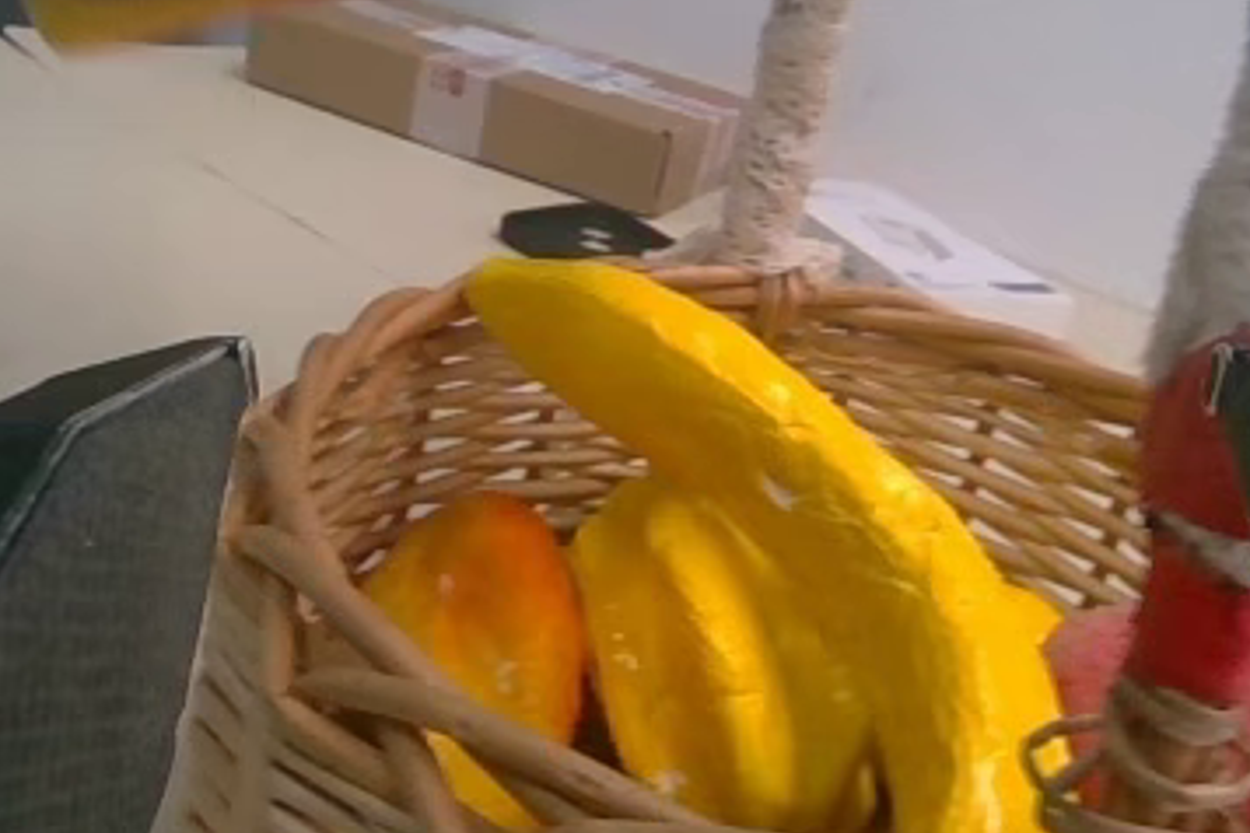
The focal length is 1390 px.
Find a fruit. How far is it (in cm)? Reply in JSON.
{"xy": [733, 708], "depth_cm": 25.1}
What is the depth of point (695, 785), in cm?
25.3
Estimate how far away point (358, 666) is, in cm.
15.7
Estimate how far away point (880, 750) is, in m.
0.254
